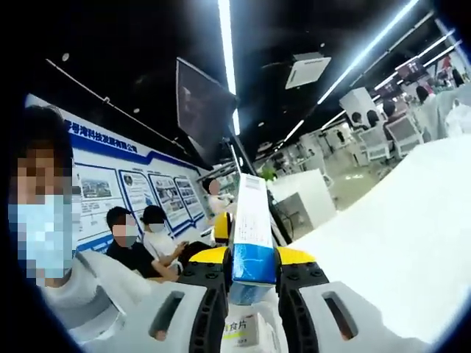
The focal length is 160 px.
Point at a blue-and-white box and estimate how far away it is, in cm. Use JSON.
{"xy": [254, 273], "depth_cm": 8.3}
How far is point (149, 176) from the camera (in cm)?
231.5
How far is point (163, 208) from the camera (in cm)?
236.4
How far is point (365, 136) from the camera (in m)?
2.039
